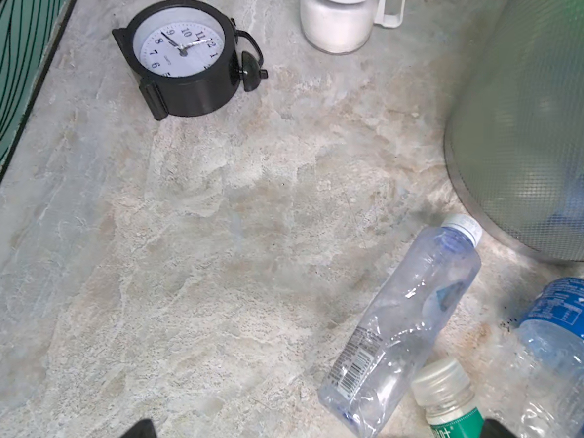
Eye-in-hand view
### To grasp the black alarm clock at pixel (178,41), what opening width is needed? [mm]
It's about 105 mm across.

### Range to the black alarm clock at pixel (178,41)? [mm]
That's 330 mm.

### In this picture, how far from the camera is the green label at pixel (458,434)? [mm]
I'd say 222 mm.

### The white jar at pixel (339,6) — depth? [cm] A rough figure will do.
Estimated at 33 cm.

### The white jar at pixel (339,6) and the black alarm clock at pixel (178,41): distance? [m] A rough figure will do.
Best guess: 0.16 m.

